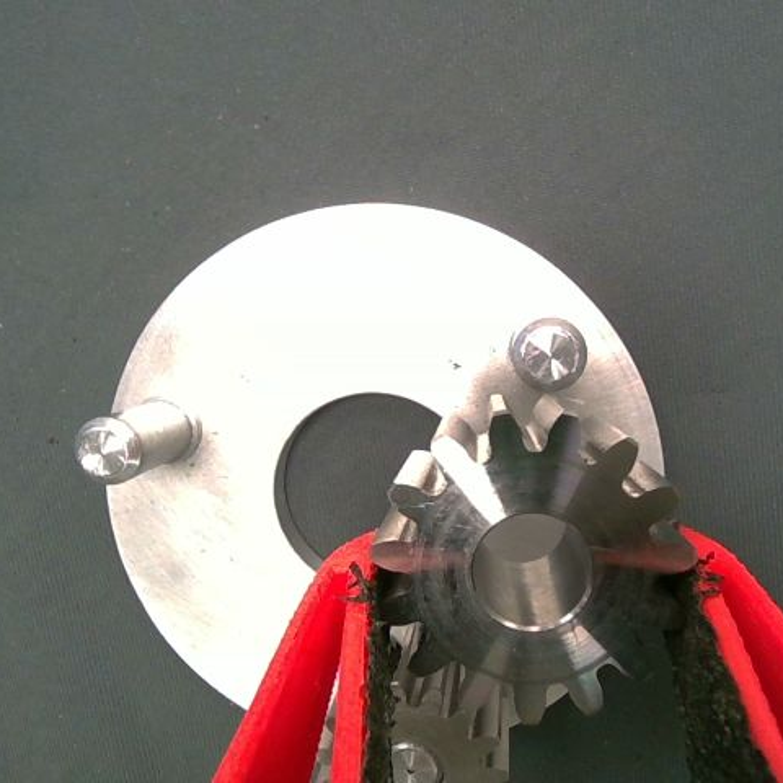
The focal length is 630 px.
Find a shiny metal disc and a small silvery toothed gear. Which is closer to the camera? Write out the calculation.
Shiny metal disc: at (335, 302), depth ≈ 14.5 cm
Small silvery toothed gear: at (493, 521), depth ≈ 7.8 cm
Compare the depths: 7.8 < 14.5
Answer: small silvery toothed gear
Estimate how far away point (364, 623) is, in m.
0.074
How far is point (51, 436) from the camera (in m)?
0.163
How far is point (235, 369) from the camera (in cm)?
14.9
